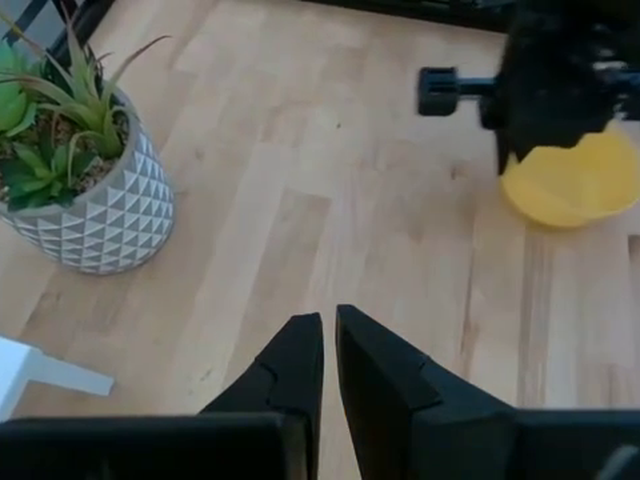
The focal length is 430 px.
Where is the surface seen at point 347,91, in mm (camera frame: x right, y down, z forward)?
(30, -169, 497)

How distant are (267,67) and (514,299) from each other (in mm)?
365

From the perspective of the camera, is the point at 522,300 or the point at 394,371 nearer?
the point at 394,371

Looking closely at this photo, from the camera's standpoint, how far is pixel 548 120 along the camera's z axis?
1.015 feet

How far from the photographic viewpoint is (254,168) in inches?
17.50

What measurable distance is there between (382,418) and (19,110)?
310mm

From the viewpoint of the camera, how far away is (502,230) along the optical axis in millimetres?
428

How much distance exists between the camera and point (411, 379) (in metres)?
0.068

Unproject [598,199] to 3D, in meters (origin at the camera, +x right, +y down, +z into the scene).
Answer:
(0.264, -0.039, 0.433)

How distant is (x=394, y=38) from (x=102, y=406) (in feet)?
1.669

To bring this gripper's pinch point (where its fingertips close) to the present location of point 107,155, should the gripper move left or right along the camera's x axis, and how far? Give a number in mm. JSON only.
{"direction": "left", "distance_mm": 155}

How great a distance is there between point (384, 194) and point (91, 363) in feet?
1.024

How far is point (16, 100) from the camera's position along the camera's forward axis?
267 millimetres

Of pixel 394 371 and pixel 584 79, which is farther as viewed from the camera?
pixel 584 79

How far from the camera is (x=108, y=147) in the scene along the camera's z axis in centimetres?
29.7

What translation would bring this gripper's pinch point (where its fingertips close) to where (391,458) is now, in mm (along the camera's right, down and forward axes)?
(11, 14, -41)

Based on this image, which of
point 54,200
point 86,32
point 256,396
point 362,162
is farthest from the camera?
point 86,32

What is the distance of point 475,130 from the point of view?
480mm

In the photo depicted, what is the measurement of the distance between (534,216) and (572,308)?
90 millimetres

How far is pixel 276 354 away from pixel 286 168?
1.252 feet

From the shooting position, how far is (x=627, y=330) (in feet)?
1.282

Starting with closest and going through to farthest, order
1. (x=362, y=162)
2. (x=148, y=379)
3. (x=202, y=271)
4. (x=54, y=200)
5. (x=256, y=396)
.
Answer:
1. (x=256, y=396)
2. (x=54, y=200)
3. (x=148, y=379)
4. (x=202, y=271)
5. (x=362, y=162)

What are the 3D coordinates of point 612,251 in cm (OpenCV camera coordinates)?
(27.2, 1.1, 42.3)

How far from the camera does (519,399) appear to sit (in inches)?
14.16

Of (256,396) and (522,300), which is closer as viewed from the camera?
(256,396)

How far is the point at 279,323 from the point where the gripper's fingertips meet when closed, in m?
0.274

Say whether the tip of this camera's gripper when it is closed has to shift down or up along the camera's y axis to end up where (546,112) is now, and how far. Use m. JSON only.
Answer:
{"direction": "up", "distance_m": 0.108}
